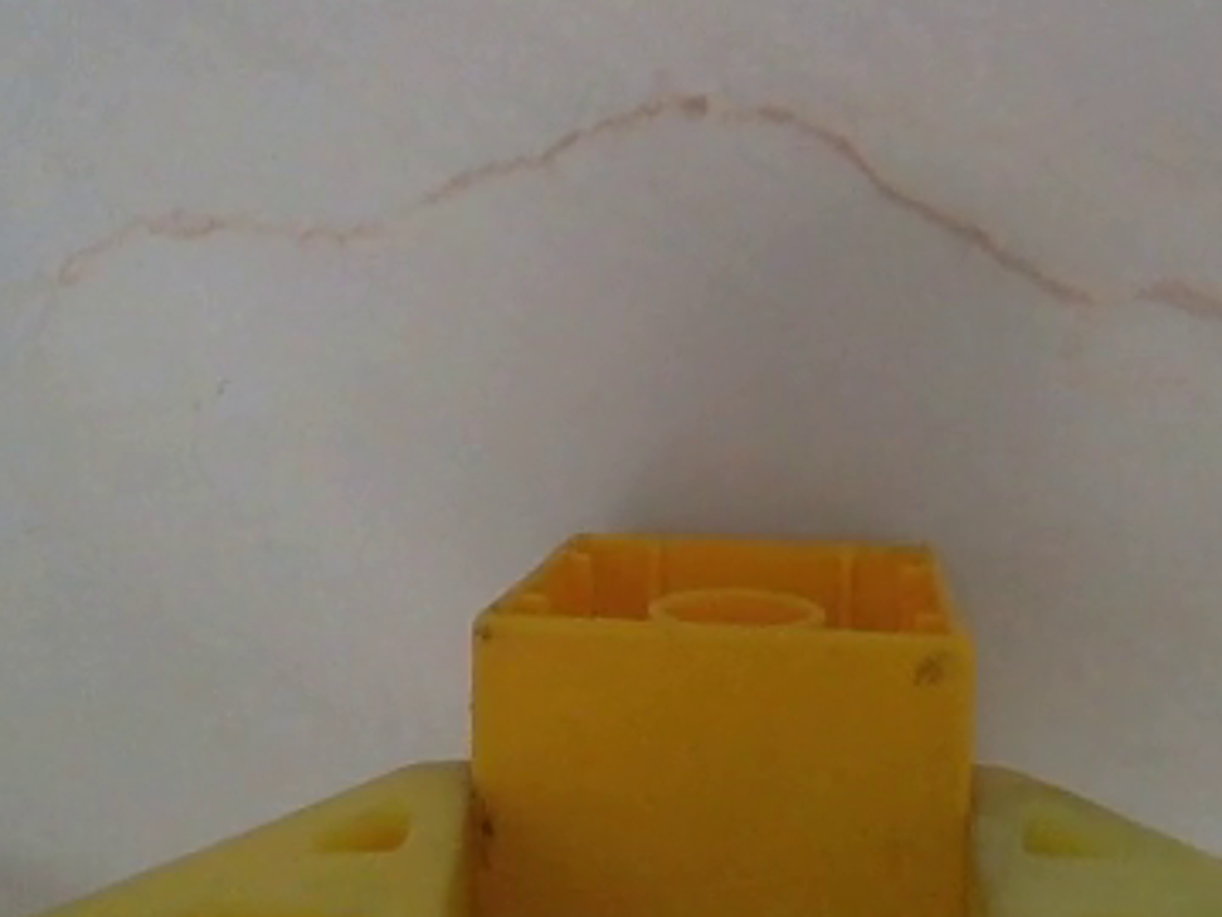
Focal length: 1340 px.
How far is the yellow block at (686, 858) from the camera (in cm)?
8.1
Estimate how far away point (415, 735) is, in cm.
12.5
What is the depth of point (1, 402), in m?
0.129
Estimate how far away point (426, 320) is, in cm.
12.3
